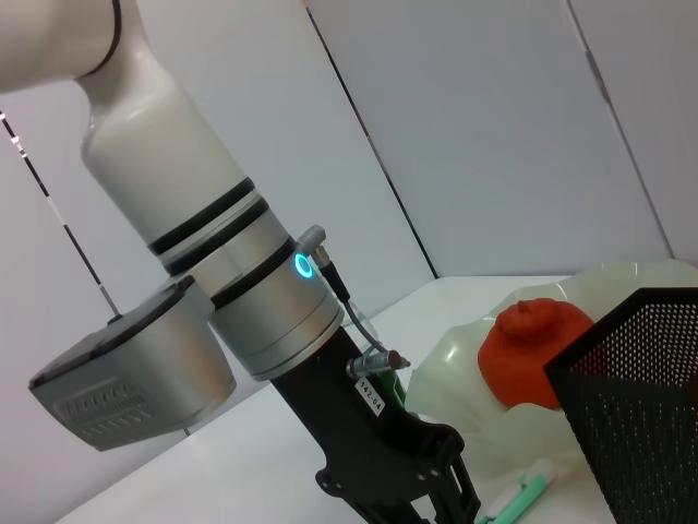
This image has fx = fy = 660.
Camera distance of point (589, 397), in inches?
11.1
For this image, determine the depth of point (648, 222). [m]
0.601
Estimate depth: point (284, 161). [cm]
88.0
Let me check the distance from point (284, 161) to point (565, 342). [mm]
517
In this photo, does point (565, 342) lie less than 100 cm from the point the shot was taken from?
Yes.
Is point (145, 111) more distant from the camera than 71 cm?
No.
